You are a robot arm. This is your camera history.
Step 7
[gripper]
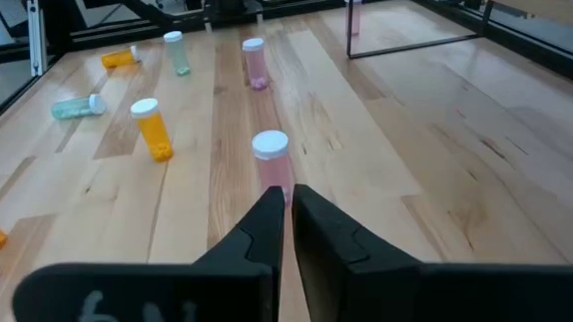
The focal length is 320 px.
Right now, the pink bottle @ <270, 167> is 12.3 cm from the gripper tips.
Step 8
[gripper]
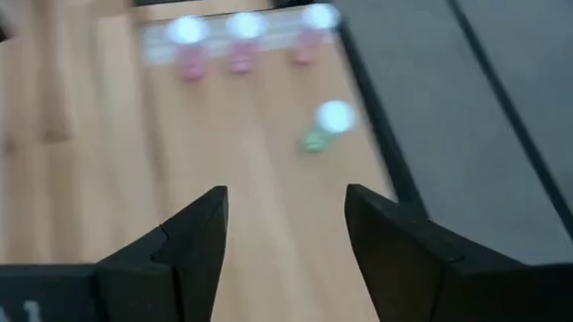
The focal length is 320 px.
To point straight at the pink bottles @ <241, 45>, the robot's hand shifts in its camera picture up.
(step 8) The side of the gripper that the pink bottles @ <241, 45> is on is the left.
